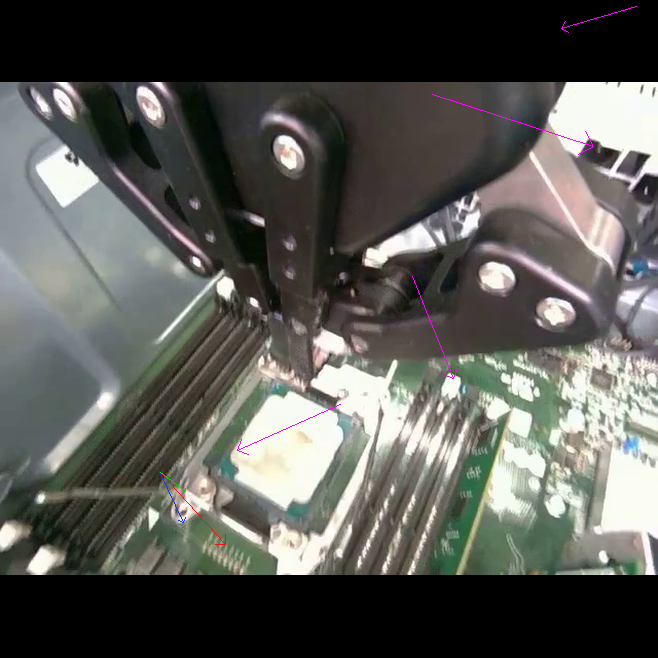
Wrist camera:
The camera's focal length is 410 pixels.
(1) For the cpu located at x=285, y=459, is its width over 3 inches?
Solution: no
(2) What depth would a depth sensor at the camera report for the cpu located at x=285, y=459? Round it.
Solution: Looks like 7 inches.
